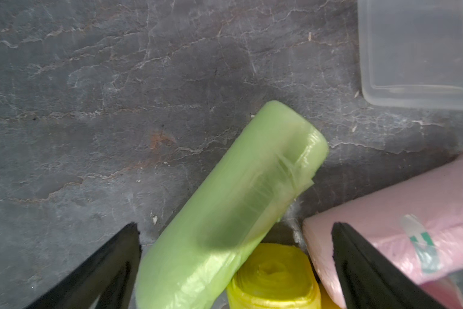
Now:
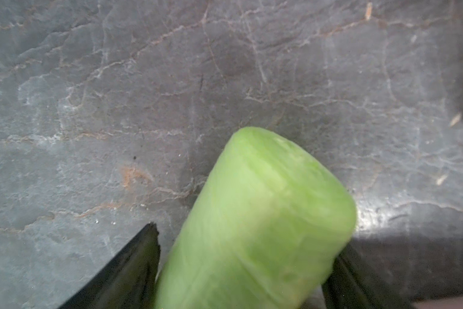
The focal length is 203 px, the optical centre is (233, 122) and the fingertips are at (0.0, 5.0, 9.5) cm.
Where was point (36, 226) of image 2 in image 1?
[62, 192]
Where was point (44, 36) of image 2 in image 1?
[100, 38]
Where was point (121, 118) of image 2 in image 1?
[155, 97]
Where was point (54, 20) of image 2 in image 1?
[110, 28]
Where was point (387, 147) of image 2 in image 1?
[325, 111]
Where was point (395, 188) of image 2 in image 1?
[331, 135]
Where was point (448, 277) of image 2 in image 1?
[365, 190]
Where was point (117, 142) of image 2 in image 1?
[150, 114]
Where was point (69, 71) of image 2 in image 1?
[117, 63]
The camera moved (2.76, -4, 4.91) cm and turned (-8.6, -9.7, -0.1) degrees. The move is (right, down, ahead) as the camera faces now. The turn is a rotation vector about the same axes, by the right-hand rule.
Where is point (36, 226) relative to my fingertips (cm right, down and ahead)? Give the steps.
In image 1: (62, 192)
Lens distortion: small
Without the rotation = (62, 192) rotated by (8.6, 9.7, 0.1) degrees = (118, 153)
Shift in x = 118 - 36 = 82 px
Pixels from centre = 118 - 233 = -115 px
Depth = (focal length * move right - pixels from centre * move ahead) / shift = (203 * 2.76 - (-115) * 4.91) / 82 = (560.28 - (-564.65)) / 82 = 1124.93 / 82 = 13.7 cm
Right of the camera: about -13.3 cm
Down from the camera: about 6.6 cm
From the fingertips = (right, down, depth) - fingertips = (-13.3, 6.6, 13.7) - (0.0, 5.0, 9.5) = (-13.3, 1.6, 4.2) cm
Between the fingers? no
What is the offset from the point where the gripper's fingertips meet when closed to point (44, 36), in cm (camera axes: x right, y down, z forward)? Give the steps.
In image 1: (100, 38)
Lens distortion: small
Without the rotation = (100, 38) rotated by (8.6, 9.7, 0.1) degrees = (137, 9)
Shift in x = 137 - 44 = 93 px
Pixels from centre = 137 - 233 = -96 px
Depth = (focal length * move right - pixels from centre * move ahead) / shift = (203 * 2.76 - (-96) * 4.91) / 93 = (560.28 - (-471.36)) / 93 = 1031.64 / 93 = 11.1 cm
Right of the camera: about -10.4 cm
Down from the camera: about -4.4 cm
From the fingertips = (right, down, depth) - fingertips = (-10.4, -4.4, 11.1) - (0.0, 5.0, 9.5) = (-10.4, -9.4, 1.6) cm
Between the fingers? no
